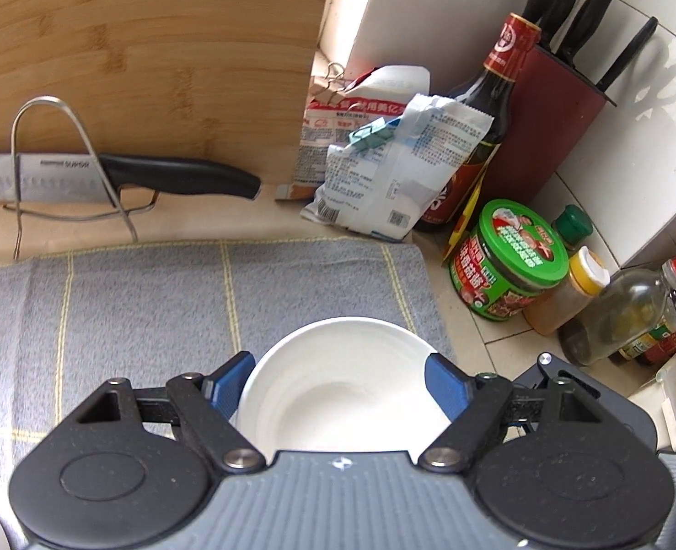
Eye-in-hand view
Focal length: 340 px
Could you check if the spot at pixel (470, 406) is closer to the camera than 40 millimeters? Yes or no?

no

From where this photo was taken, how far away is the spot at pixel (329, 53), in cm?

Roughly 33.0 centimeters.

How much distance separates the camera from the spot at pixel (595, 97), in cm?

Somewhere near 22.7 centimeters.

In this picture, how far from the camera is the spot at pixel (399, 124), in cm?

Roughly 25.0 centimeters from the viewpoint.

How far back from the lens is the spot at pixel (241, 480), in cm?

Depth: 4.9 centimeters.

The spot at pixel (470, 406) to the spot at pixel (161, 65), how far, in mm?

My estimate is 262 millimeters.

